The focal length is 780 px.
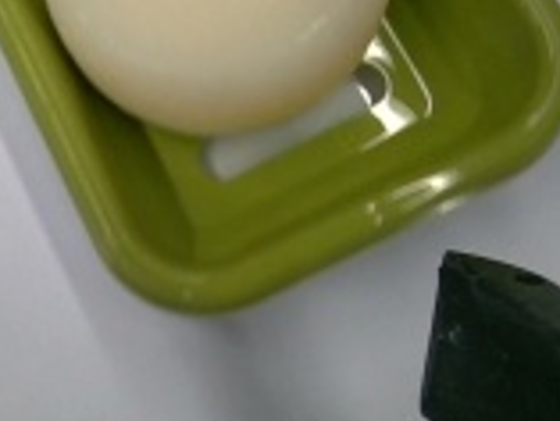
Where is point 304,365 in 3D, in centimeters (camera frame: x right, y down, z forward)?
(0.5, 3.4, 17.3)

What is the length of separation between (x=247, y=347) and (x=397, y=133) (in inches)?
2.20

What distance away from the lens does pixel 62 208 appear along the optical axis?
0.17 meters

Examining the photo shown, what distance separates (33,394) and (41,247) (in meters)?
0.03

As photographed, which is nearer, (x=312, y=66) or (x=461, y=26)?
(x=312, y=66)

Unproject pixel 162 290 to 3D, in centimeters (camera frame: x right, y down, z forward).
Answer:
(-2.1, 1.5, 13.9)

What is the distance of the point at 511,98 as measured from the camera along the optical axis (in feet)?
0.51

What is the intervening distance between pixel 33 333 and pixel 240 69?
76mm

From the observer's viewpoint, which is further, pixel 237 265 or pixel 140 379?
pixel 140 379

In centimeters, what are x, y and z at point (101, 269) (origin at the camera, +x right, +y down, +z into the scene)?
(-4.0, 1.3, 17.2)

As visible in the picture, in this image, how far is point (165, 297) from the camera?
5.49 inches

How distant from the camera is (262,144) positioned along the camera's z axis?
6.84 inches

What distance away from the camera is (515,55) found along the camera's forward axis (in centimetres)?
15.6

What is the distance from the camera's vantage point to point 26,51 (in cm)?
14.2

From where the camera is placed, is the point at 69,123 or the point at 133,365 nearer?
the point at 69,123

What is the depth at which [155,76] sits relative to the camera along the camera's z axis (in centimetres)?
14.2

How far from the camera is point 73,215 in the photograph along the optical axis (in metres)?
0.17

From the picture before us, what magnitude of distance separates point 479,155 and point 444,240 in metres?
0.04

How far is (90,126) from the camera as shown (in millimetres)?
144

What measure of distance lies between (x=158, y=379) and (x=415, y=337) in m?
0.06
